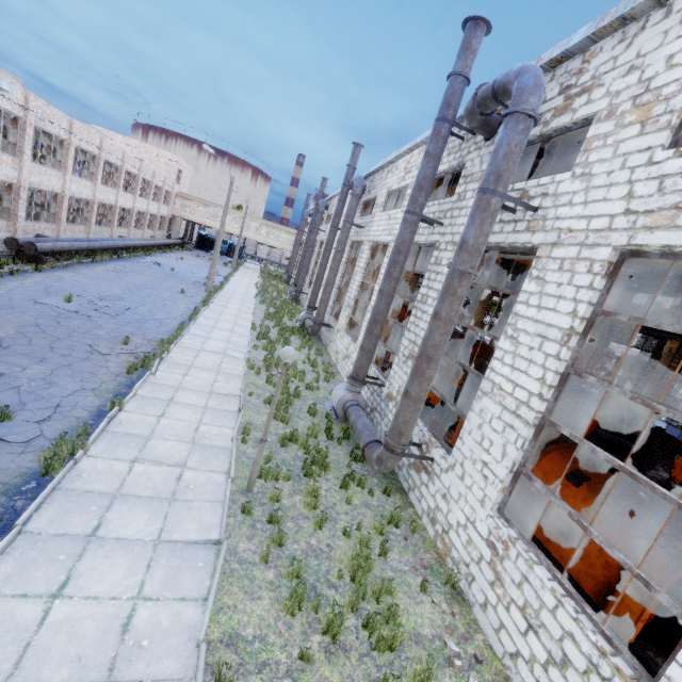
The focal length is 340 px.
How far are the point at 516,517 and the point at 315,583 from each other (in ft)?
19.3

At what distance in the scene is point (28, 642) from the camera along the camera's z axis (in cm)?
413

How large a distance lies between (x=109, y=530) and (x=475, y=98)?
12.0 m

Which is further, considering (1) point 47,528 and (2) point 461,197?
(2) point 461,197

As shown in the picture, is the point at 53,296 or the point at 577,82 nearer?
the point at 577,82

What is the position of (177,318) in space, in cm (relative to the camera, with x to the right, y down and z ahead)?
(-878, -123, 1831)

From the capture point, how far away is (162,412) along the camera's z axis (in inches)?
375

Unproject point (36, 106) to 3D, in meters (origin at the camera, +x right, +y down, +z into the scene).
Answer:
(-17.37, -13.42, 19.47)

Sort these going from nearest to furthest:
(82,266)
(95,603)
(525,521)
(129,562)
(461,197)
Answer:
(95,603)
(129,562)
(525,521)
(461,197)
(82,266)

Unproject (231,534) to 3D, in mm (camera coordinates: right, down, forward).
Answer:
(-2066, 3658, 6449)

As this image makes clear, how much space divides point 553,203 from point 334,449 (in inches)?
331

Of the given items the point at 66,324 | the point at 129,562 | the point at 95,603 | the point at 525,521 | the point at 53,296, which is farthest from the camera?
the point at 53,296

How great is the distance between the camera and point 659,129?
17.3 feet

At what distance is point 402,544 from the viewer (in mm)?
7551

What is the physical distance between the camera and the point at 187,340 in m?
15.5

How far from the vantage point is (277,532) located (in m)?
6.58

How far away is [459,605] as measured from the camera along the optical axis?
21.2 ft

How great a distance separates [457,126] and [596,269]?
7.10 metres

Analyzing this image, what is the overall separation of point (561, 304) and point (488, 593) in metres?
5.42

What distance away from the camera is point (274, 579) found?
586cm

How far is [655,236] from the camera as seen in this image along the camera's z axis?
16.3 ft

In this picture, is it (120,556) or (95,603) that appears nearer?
(95,603)

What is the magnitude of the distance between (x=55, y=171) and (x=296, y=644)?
29985mm
